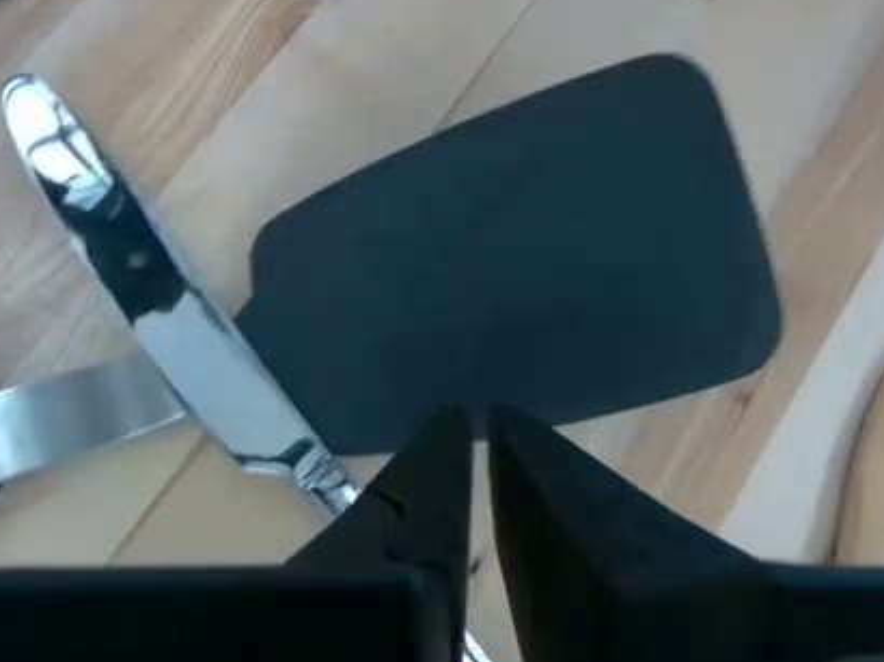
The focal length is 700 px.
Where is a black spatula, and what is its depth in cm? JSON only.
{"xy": [512, 253], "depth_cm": 16.4}
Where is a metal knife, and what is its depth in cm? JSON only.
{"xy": [145, 307], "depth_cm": 15.5}
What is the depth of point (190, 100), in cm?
17.3
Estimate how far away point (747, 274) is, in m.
0.16
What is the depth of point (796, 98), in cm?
21.5
